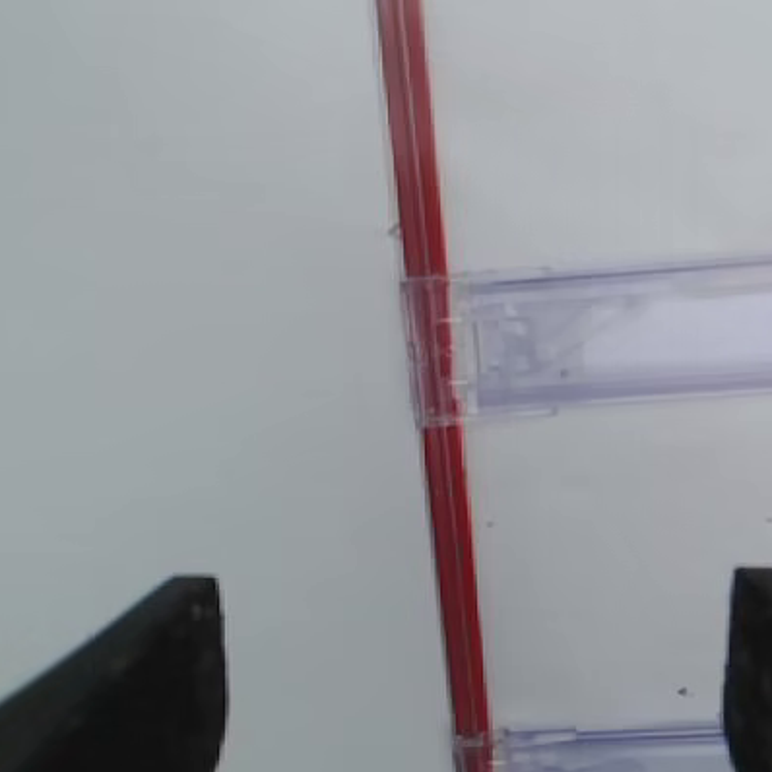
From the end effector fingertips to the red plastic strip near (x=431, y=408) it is 5.2in.
